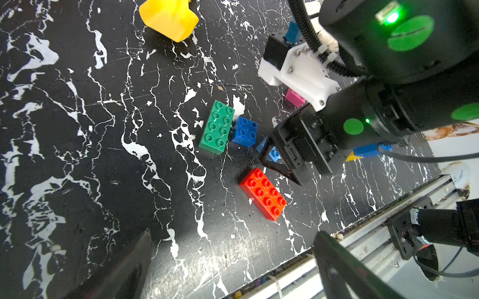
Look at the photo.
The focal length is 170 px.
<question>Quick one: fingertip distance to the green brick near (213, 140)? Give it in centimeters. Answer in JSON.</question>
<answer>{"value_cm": 13.4}</answer>
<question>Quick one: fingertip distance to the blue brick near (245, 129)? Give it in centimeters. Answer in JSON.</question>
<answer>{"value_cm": 16.1}</answer>
